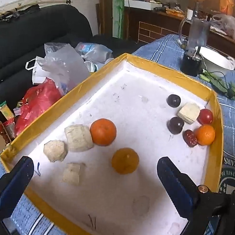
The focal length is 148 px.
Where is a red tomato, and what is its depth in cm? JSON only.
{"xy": [206, 116], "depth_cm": 20.9}
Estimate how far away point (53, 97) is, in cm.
55.8
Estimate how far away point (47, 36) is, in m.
0.820
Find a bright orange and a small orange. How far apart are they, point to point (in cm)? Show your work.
Bright orange: pixel (103, 131), depth ≈ 17.9 cm
Small orange: pixel (204, 135), depth ≈ 18.0 cm
Offset across the image ≈ 15.7 cm
Depth offset = 18.0 - 17.9 = 0.1 cm
Straight-line distance = √(offset across the image² + depth offset²) = √(15.7² + 0.1²) = 15.7 cm
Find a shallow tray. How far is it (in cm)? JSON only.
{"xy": [180, 74], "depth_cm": 26.5}
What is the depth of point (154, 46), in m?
0.447
